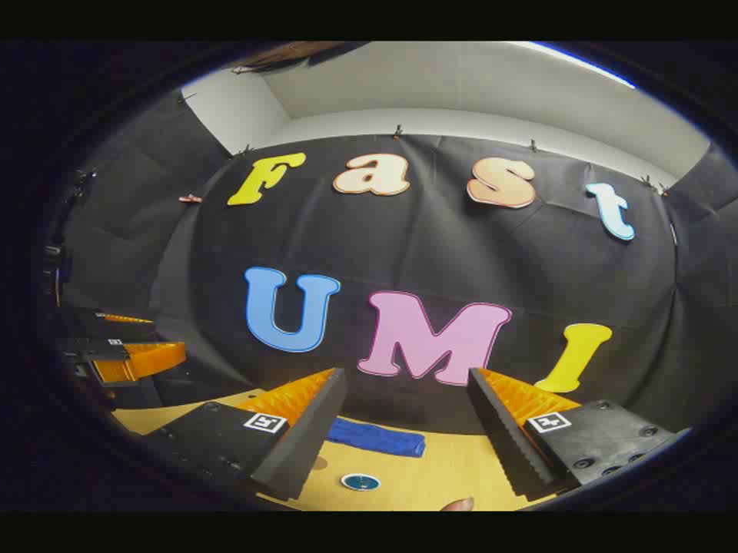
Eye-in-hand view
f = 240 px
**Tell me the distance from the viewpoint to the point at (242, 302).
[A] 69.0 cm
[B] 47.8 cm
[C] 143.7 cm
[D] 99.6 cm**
A

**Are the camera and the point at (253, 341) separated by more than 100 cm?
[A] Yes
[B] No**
B

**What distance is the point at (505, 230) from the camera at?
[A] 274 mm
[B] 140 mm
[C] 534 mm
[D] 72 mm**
C

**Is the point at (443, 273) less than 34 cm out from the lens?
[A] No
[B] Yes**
A

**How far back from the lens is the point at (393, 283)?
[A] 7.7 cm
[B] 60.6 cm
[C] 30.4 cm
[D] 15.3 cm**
B

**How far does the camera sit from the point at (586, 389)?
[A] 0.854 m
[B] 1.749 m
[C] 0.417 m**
C

